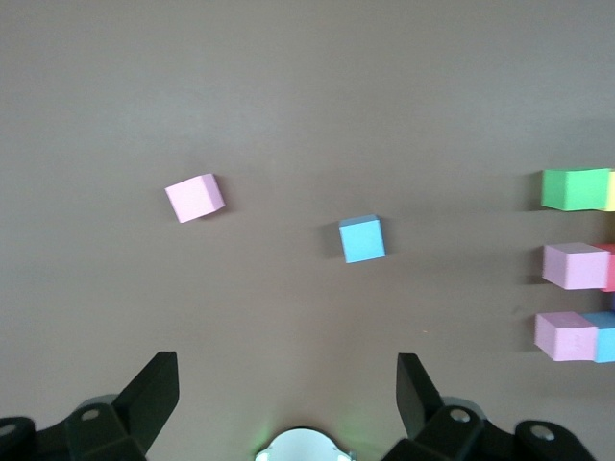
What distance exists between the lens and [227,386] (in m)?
0.723

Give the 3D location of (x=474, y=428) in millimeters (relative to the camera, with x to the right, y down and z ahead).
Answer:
(44, 52, 99)

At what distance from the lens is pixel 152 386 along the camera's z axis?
12.7cm

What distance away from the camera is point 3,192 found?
66.0 cm

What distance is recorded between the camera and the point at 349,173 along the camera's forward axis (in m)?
0.624

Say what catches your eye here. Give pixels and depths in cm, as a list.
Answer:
- blue cube (362, 239): 58.4 cm

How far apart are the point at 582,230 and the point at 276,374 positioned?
0.601m

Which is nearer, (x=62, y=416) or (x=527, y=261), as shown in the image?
(x=527, y=261)

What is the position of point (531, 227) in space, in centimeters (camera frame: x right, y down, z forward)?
(37.7, -1.3, 62.9)

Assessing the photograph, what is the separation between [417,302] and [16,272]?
745 mm

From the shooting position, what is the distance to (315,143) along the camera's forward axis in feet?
2.021

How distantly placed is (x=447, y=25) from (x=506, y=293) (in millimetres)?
456

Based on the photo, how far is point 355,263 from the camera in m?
0.657

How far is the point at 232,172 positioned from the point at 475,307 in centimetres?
49.0

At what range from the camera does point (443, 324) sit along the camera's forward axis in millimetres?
673

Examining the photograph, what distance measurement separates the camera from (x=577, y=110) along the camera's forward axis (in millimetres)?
586

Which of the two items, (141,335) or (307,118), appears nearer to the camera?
(307,118)
